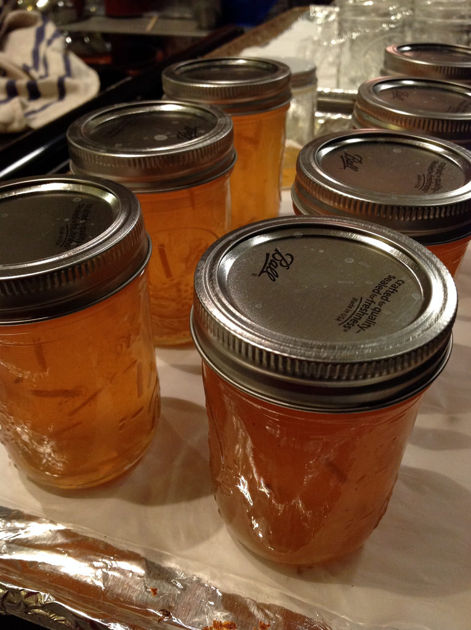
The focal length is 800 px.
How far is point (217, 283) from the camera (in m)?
0.243
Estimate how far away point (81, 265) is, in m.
0.250
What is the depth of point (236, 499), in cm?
26.9
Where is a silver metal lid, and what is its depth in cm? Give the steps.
Location: (323, 312)
Edges: (194, 300), (452, 325)
Apparent size = √((452 − 194)² + (325 − 300)²) = 259 px
Real size ≈ 7.6 cm
Distance = focal length × real size / apparent size = 800 × 7.6 / 259 = 23.5 cm
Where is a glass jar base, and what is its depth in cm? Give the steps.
Location: (83, 477)
Edges: (30, 480), (141, 458)
Apparent size = √((141 − 30)² + (480 − 458)²) = 113 px
Real size ≈ 4.2 cm
Distance = focal length × real size / apparent size = 800 × 4.2 / 113 = 29.7 cm
